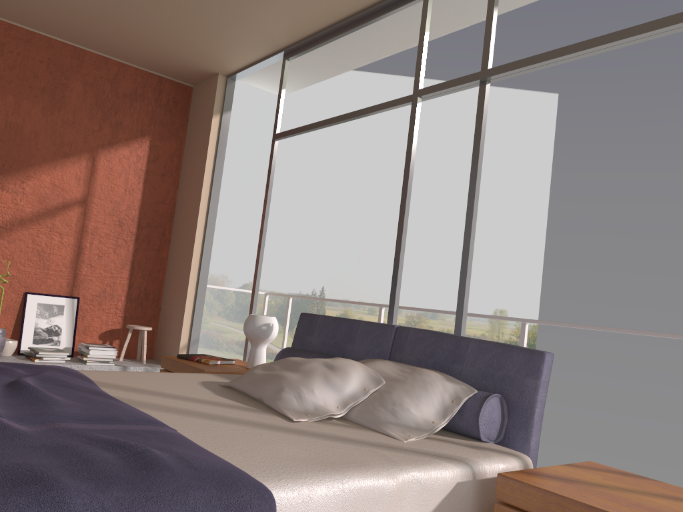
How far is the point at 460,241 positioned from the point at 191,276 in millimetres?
18054

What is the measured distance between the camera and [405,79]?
2326 cm

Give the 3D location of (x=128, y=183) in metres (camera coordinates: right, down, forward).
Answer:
(-2.11, -0.72, 5.84)

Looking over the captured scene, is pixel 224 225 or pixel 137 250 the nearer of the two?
pixel 137 250

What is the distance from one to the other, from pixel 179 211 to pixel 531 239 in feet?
61.9

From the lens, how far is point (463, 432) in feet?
7.54

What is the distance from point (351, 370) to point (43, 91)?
14.6 ft

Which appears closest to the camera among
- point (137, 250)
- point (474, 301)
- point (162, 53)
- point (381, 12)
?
point (381, 12)

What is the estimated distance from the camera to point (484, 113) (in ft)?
10.9

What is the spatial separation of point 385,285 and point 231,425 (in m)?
20.6

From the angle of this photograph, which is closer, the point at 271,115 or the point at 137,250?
the point at 137,250

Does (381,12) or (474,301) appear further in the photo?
(474,301)

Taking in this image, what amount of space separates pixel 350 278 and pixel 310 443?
67.9ft

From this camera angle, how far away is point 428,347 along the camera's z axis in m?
2.75

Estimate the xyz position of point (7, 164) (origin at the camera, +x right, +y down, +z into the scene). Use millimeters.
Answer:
(-2929, -803, 5179)

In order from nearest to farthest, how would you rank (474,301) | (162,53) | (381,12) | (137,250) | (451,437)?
1. (451,437)
2. (381,12)
3. (162,53)
4. (137,250)
5. (474,301)

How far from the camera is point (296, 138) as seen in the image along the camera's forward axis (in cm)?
2308

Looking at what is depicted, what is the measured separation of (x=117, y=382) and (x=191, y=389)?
1.05 feet

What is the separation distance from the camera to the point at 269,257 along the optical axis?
892 inches

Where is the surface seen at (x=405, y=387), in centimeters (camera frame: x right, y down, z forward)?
(26, 53, 238)

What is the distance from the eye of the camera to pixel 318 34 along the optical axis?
4.67m

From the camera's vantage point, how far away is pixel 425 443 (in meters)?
2.08

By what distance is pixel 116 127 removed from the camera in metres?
5.77
